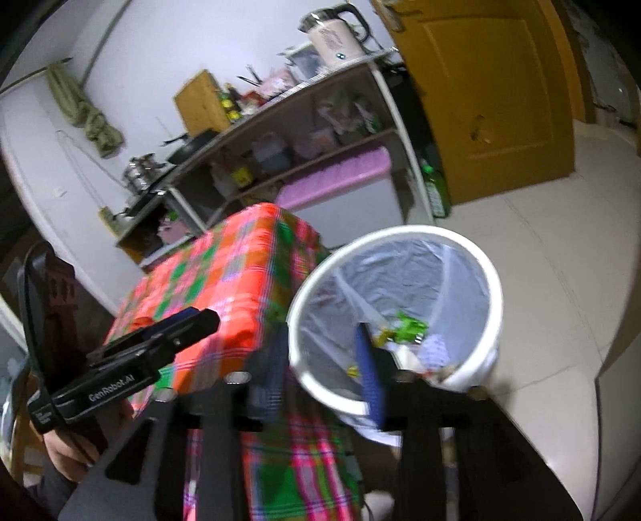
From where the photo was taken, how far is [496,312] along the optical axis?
0.175 m

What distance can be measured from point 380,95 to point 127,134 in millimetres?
1721

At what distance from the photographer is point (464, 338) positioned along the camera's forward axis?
27.1cm

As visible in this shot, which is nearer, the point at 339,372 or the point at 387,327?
the point at 339,372

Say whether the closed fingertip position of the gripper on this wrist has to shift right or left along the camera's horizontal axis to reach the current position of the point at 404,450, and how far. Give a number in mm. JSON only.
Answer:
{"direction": "right", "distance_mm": 22}

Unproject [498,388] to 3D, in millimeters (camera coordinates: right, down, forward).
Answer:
(463, 307, 453)

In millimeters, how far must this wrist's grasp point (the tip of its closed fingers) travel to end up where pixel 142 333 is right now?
168

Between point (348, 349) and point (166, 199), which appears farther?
point (166, 199)

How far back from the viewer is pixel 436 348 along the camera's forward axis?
0.320 meters

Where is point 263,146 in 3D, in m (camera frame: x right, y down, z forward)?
(-0.276, -0.618, 1.105)

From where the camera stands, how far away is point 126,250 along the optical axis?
1296 millimetres

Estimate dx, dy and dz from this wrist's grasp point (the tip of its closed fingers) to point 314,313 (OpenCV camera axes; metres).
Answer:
(-0.007, 0.022, 0.198)

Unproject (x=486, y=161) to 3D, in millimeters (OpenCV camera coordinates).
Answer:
(720, -463, 804)

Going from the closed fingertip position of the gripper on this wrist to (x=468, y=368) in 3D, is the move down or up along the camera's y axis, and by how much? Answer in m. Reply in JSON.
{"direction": "down", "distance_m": 0.043}

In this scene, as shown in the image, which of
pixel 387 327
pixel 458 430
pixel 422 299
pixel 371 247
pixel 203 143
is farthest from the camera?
pixel 203 143

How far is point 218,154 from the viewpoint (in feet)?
3.766

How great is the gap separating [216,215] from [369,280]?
3.674 ft

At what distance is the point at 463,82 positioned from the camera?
60.5 centimetres

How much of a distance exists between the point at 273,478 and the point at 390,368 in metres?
0.179

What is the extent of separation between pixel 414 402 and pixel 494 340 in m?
0.150

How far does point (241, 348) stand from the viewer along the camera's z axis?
9.66 inches

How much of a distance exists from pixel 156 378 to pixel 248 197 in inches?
55.07

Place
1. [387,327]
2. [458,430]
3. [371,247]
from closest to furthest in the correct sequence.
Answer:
[458,430] < [371,247] < [387,327]

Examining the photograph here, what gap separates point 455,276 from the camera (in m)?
0.278

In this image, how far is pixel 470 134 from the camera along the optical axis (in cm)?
74.6

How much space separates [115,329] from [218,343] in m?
0.550

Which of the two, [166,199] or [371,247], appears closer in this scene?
[371,247]
